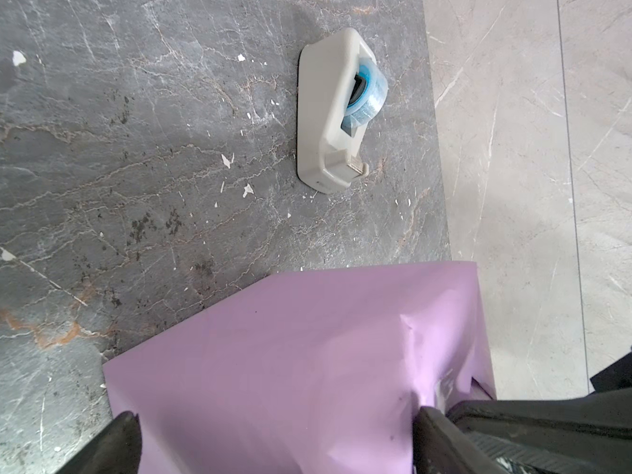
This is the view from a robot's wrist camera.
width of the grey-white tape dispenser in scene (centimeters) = 7
